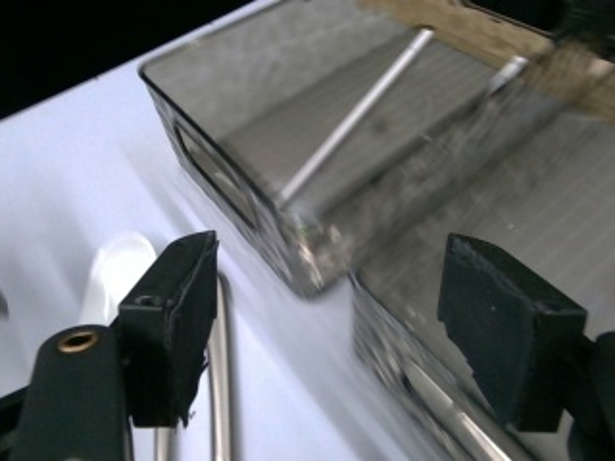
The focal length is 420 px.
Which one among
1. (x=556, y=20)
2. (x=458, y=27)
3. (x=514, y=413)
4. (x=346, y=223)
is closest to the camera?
(x=514, y=413)

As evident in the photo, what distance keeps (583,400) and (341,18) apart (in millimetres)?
317

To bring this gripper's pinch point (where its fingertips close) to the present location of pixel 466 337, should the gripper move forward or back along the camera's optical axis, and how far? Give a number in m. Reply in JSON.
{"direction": "back", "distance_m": 0.020}

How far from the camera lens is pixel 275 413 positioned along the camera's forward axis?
197 millimetres

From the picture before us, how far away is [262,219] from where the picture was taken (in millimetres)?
197

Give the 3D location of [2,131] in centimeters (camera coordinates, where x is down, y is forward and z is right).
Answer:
(-8.5, 34.1, -26.0)

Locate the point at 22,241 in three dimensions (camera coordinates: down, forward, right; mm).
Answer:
(7, 270, -192)

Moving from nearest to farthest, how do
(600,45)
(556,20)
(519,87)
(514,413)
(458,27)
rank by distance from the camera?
1. (514,413)
2. (519,87)
3. (600,45)
4. (556,20)
5. (458,27)

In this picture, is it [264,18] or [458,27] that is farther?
[458,27]

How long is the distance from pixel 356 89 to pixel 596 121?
16.6 centimetres

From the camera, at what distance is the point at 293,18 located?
292 millimetres

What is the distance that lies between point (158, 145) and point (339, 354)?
21.0 cm

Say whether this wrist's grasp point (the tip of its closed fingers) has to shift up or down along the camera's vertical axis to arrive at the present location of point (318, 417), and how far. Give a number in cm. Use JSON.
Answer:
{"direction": "down", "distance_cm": 7.9}

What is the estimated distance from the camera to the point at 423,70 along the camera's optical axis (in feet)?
1.12

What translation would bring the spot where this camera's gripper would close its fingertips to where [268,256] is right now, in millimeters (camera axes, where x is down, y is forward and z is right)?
(6, 118, -25)

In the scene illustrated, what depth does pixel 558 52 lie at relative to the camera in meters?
0.23

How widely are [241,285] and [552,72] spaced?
8.39 inches

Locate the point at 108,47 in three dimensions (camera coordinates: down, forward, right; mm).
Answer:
(-181, 399, -196)

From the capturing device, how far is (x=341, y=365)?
0.682 feet

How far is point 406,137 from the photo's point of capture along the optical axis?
297 mm

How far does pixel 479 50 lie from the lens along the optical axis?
346 mm

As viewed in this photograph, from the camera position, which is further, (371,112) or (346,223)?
(371,112)

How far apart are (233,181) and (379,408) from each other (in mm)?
127

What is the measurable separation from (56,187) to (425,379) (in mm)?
283

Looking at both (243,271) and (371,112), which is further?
(371,112)

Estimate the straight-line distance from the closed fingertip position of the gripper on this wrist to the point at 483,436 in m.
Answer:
0.08

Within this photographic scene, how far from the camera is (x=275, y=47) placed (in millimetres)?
297
